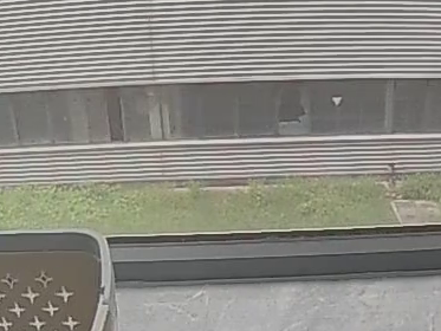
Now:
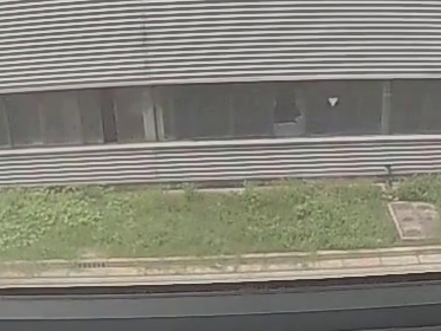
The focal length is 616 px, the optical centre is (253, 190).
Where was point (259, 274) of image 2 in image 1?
[282, 225]
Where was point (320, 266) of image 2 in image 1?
[335, 218]
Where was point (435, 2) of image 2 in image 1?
out of view
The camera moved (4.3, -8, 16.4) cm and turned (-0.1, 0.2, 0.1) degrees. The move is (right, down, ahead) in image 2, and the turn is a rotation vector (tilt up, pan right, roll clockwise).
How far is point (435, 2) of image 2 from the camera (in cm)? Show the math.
Same point in image 1: out of view, so can't triangulate
Estimated depth ~ 88.0 cm
